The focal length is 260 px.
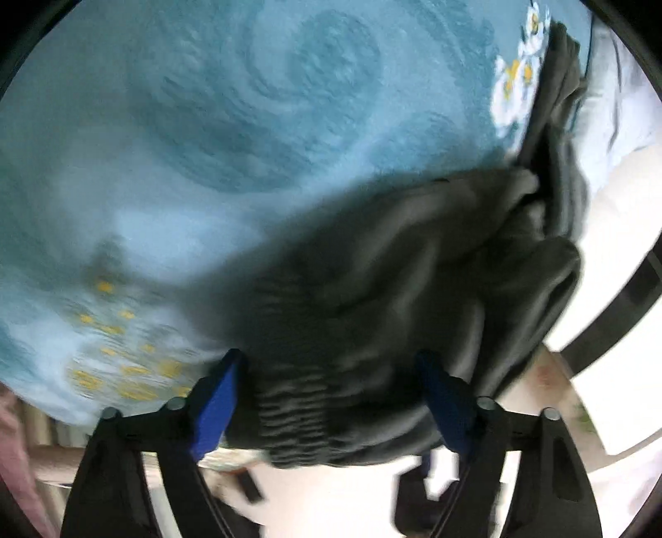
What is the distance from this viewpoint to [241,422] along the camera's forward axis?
0.317ft

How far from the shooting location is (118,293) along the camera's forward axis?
0.248ft

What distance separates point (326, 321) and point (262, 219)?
0.170 ft

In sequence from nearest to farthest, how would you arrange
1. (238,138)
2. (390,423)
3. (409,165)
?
(238,138)
(390,423)
(409,165)

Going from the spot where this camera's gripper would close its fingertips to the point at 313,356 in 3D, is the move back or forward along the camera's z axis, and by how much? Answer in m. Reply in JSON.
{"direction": "back", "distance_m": 0.025}

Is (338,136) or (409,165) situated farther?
(409,165)

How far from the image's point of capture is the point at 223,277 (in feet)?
0.340

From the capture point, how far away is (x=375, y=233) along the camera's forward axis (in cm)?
11.2

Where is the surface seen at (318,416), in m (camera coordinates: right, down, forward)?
(-0.005, 0.057, 0.099)

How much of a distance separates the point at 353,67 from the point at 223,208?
2.77 inches

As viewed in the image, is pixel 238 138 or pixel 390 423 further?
pixel 390 423

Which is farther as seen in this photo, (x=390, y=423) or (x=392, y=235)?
(x=392, y=235)

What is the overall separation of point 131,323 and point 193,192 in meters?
0.067

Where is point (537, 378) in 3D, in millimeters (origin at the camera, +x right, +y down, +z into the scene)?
(2229, 1014, 1901)

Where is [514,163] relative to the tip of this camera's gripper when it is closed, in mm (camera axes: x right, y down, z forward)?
(169, -145, 37)

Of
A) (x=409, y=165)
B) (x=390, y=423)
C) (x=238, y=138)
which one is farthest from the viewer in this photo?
(x=409, y=165)

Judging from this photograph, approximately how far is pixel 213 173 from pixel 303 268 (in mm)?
62

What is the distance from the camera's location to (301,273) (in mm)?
120

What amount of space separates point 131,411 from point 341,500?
3.174ft

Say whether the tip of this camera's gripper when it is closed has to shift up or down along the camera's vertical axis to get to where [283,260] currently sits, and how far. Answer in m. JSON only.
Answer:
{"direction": "up", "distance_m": 0.046}

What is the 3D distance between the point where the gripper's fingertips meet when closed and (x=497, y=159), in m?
0.188

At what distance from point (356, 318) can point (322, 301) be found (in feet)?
0.055

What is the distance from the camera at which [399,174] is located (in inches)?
4.56

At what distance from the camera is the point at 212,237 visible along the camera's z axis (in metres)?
0.088

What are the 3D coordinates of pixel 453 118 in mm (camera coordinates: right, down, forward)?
(67, -89, 105)

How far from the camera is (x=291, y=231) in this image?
10.7 cm

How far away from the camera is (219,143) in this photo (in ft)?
0.215
